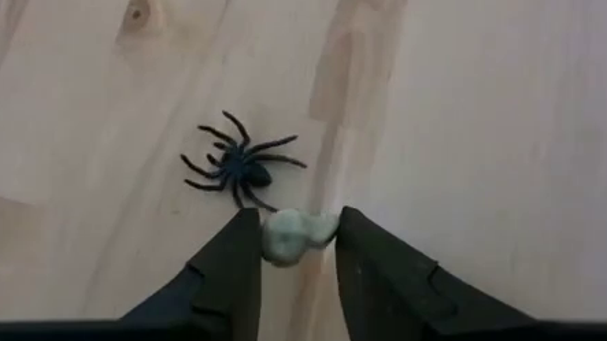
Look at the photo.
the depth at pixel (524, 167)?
It's roughly 14.1 cm from the lens.

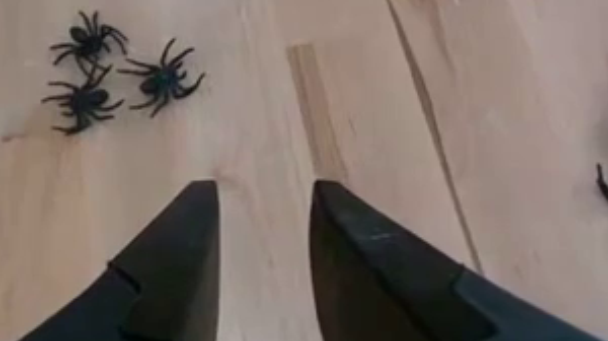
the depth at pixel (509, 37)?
It's roughly 25.6 cm from the lens.

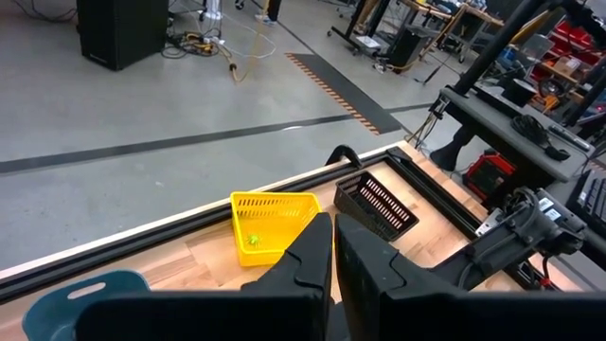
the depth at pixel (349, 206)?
It's roughly 59.6 cm from the lens.

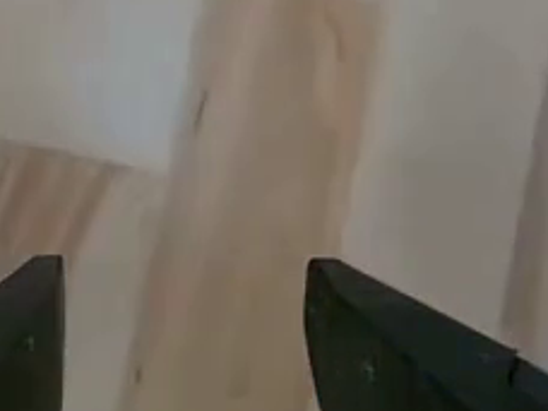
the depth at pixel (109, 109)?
It's roughly 16.3 cm from the lens.

